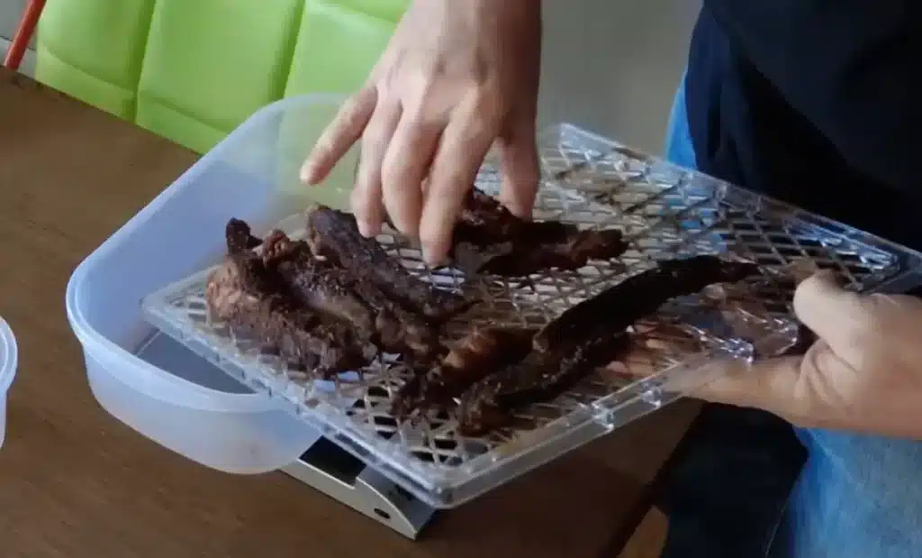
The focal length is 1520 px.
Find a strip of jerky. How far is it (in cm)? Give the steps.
Position in the image: (642, 297)
Opposite edges: (535, 337), (753, 263)
Apparent span = sqrt((753 - 535)**2 + (337 - 263)**2) = 230 px
True span ~ 13.0 cm
Depth = focal length * true span / apparent span = 1520 * 13.0 / 230 = 85.9 cm
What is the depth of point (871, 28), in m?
0.79
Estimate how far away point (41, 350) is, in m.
0.96
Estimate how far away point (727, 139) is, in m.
0.99
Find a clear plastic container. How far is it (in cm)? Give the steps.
Position in the image: (171, 255)
Opposite edges: (160, 443), (255, 116)
Apparent span = sqrt((255 - 160)**2 + (443 - 116)**2) = 341 px
True span ~ 20.5 cm
Depth = focal length * true span / apparent span = 1520 * 20.5 / 341 = 91.4 cm
